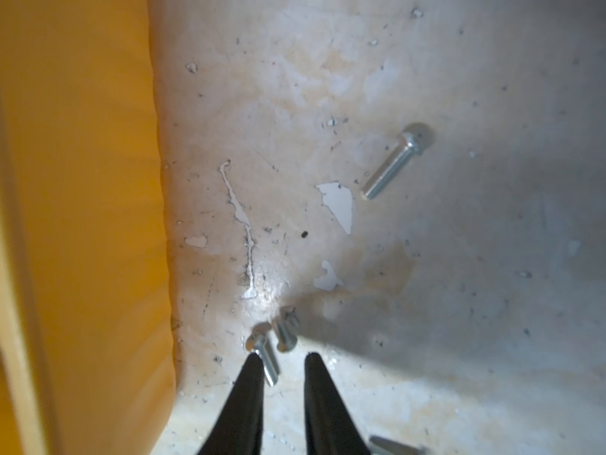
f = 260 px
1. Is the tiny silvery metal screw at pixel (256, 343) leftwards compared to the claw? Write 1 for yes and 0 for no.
1
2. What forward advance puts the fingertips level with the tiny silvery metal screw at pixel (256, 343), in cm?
1.7 cm
